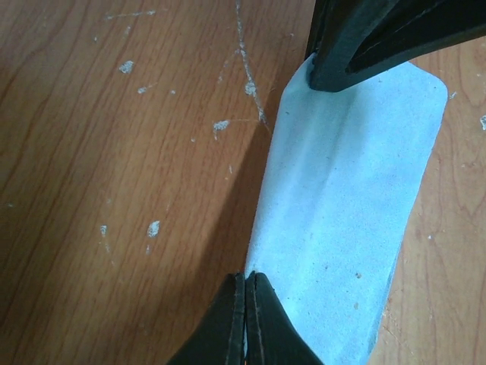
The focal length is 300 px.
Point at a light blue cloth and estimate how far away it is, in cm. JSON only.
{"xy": [350, 150], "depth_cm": 12.2}
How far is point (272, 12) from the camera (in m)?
0.135
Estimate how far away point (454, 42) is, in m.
0.094
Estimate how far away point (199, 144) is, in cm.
11.9
